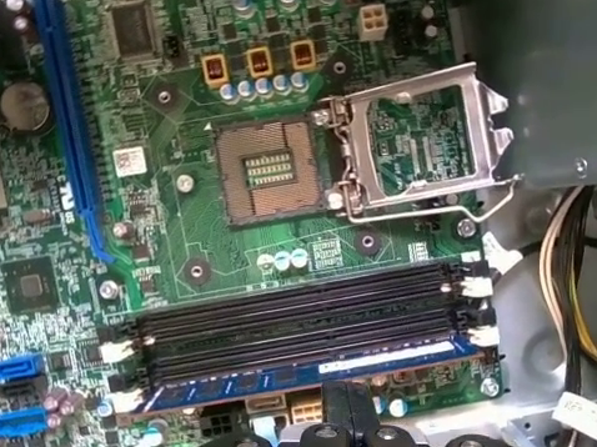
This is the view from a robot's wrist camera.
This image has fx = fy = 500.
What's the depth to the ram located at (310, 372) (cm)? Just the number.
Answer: 19.1
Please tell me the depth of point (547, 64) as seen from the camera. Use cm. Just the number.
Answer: 15.7
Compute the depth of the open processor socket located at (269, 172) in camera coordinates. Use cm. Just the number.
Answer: 21.2
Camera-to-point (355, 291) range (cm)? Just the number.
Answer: 20.8
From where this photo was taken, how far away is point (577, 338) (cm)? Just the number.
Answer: 21.2
